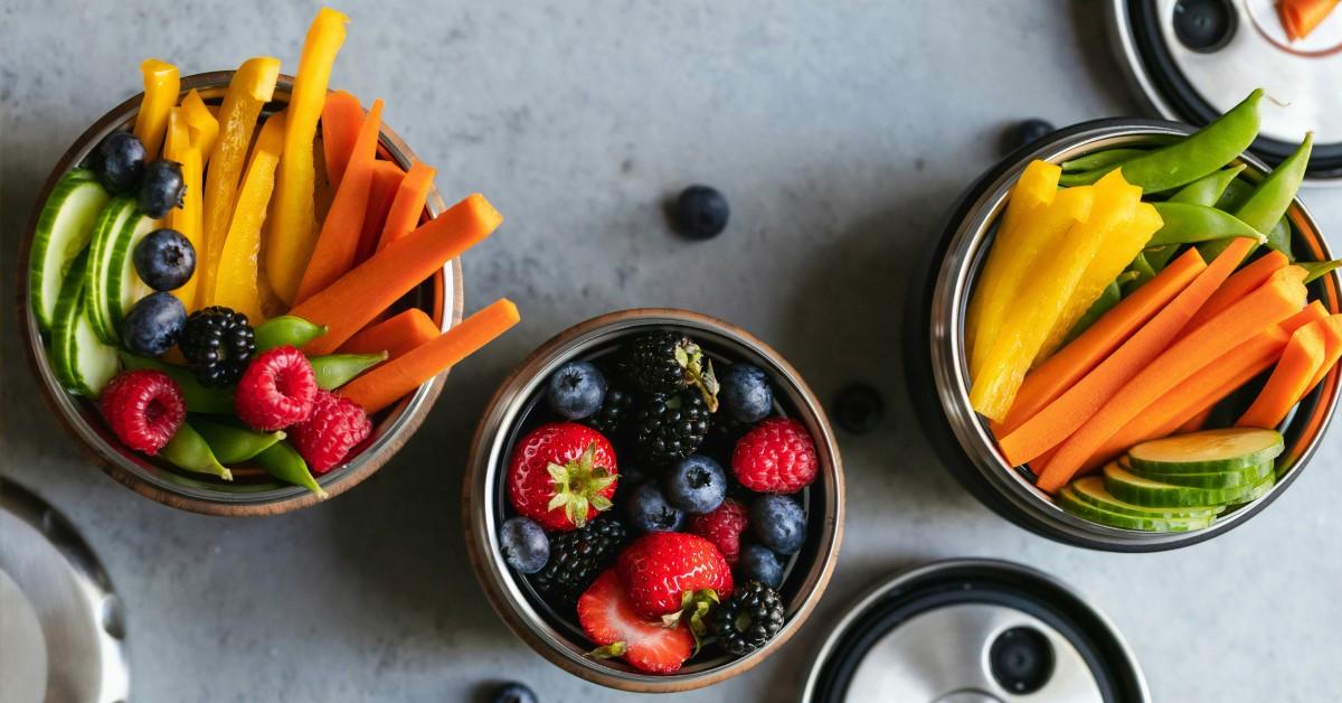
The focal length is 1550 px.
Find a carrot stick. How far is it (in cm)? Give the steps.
Position in the image: (1175, 367)
Edges: (1039, 480), (1288, 275)
Span in pixels = sqrt((1288 - 1039)**2 + (480 - 275)**2) = 323 px
Physical span ~ 8.5 cm
Depth = focal length * physical span / span in pixels = 1550 * 8.5 / 323 = 40.8 cm
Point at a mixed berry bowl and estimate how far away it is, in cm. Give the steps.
Position in the image: (653, 500)
Edges: (635, 309), (672, 689)
Span in pixels = sqrt((672 - 635)**2 + (689 - 309)**2) = 382 px
Physical span ~ 9.9 cm
Depth = focal length * physical span / span in pixels = 1550 * 9.9 / 382 = 40.2 cm
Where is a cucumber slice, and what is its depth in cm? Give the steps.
Position in the image: (1166, 493)
Edges: (1105, 484), (1250, 494)
Span in pixels = sqrt((1250 - 1105)**2 + (494 - 484)**2) = 145 px
Physical span ~ 3.8 cm
Depth = focal length * physical span / span in pixels = 1550 * 3.8 / 145 = 40.6 cm
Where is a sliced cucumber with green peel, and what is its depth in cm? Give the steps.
Position in the image: (62, 238)
Edges: (38, 326), (86, 168)
Span in pixels = sqrt((86 - 38)**2 + (326 - 168)**2) = 165 px
Physical span ~ 4.0 cm
Depth = focal length * physical span / span in pixels = 1550 * 4.0 / 165 = 37.6 cm
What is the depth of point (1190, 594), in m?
0.480
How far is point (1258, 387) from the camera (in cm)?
42.8
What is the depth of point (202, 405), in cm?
38.4
